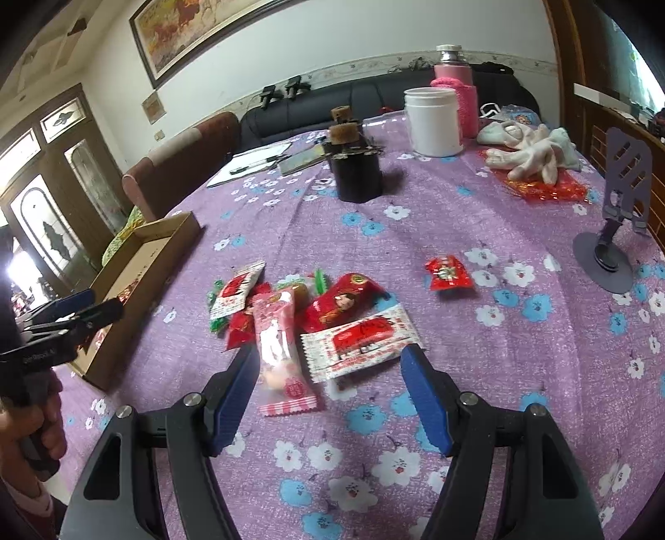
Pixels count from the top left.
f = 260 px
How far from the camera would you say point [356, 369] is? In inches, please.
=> The camera is 5.7 in from point [356, 369].
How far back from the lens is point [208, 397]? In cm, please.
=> Point [208, 397] sits about 7.1 cm away.
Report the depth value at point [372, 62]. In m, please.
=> The camera is 1.106 m from point [372, 62].
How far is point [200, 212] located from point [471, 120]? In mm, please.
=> Somewhere around 534 mm.
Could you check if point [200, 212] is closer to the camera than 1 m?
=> yes
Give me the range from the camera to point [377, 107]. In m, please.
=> Its depth is about 1.117 m.
